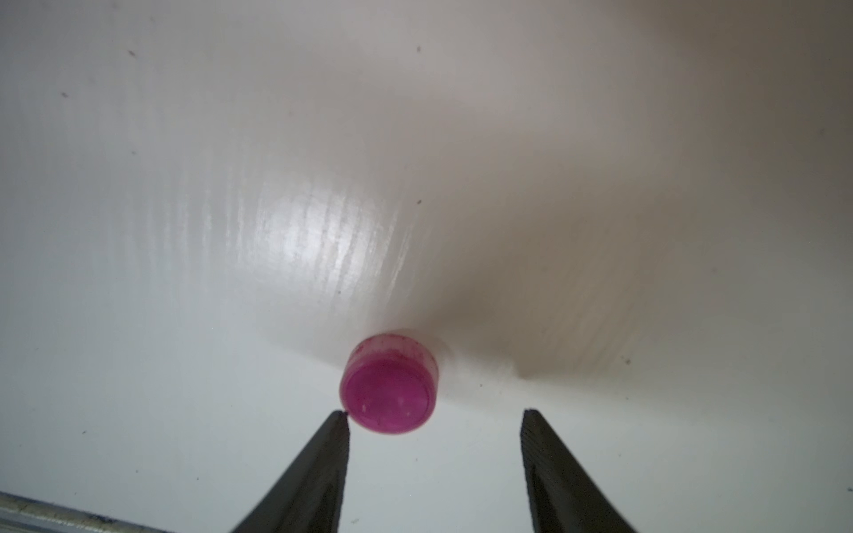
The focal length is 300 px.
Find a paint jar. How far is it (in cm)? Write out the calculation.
Pixel: (389, 383)
Edges: (344, 373), (436, 393)
Size in the image = √((436 - 344)² + (393 - 373)²) = 94 px
Actual size ≈ 3.1 cm
Distance from the camera = focal length × actual size / size in the image = 300 × 3.1 / 94 = 9.9 cm
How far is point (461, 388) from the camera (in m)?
0.11
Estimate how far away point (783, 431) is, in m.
0.12
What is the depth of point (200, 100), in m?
0.08
